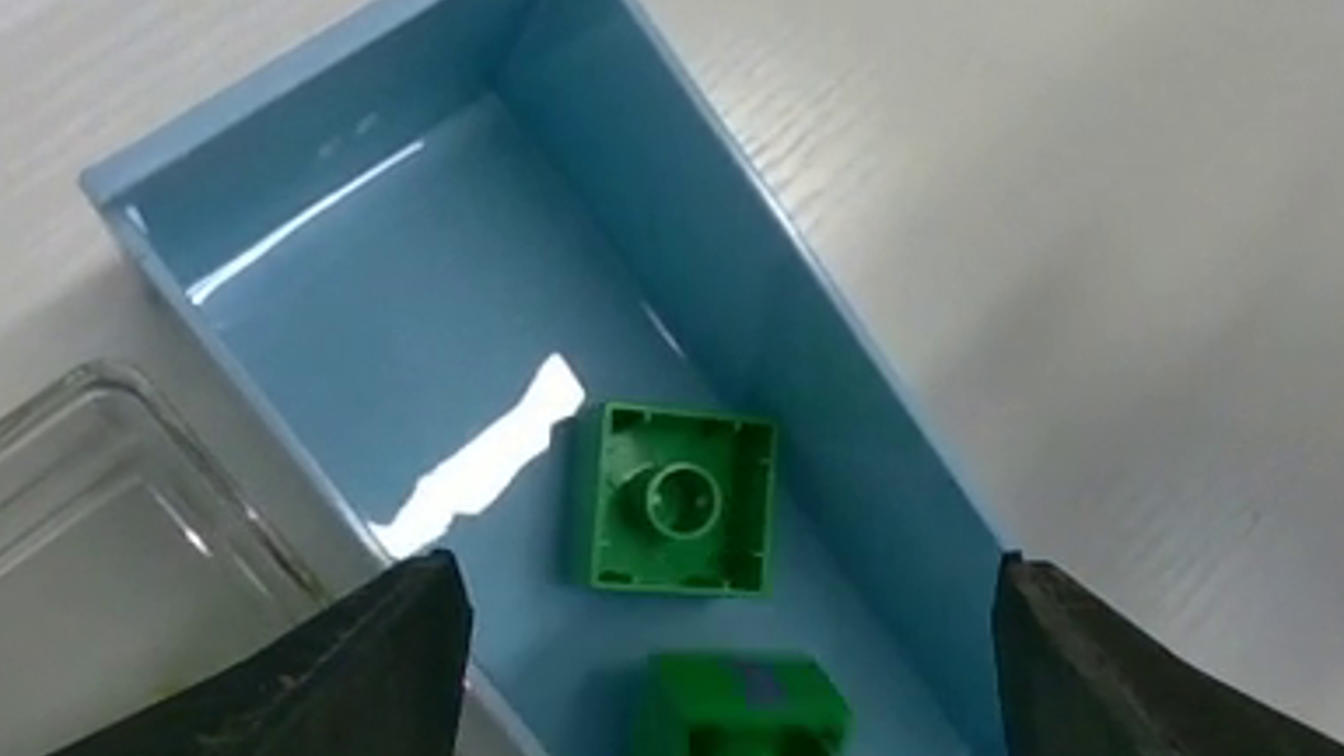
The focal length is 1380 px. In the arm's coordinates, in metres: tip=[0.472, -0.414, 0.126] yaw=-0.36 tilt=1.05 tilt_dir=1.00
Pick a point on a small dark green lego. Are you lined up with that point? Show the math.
Small dark green lego: pixel (740, 733)
Going straight down, the gripper lands at: (546, 597)
Offset right in the image ≈ 0.028 m
Offset up in the image ≈ -0.023 m
Image right, in the arm's axes = (cos(yaw), sin(yaw)) = (cos(-0.36), sin(-0.36)) = (0.936, -0.352)
Image up, in the arm's axes = (-sin(yaw), cos(yaw)) = (0.352, 0.936)
Move = offset right × image right + offset up × image up = 0.028 × (0.936, -0.352) + (-0.023) × (0.352, 0.936) = (0.018, -0.031) m
Target = tip + move = (0.472, -0.414) + (0.018, -0.031) = (0.490, -0.445) m
Distance to move = √(0.018² + (-0.031)²) = 0.036 m
Lined up (within 0.02 m)? 0.036 ≥ 0.02, so no
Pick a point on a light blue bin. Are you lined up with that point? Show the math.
Light blue bin: pixel (474, 222)
Going straight down, the gripper lands at: (546, 597)
Offset right in the image ≈ -0.015 m
Offset up in the image ≈ 0.067 m
Image right, in the arm's axes = (cos(yaw), sin(yaw)) = (cos(-0.36), sin(-0.36)) = (0.936, -0.352)
Image up, in the arm's axes = (-sin(yaw), cos(yaw)) = (0.352, 0.936)
Move = offset right × image right + offset up × image up = -0.015 × (0.936, -0.352) + 0.067 × (0.352, 0.936) = (0.010, 0.068) m
Target = tip + move = (0.472, -0.414) + (0.010, 0.068) = (0.482, -0.346) m
Distance to move = √(0.010² + 0.068²) = 0.069 m
Lined up (within 0.02 m)? 0.069 ≥ 0.02, so no
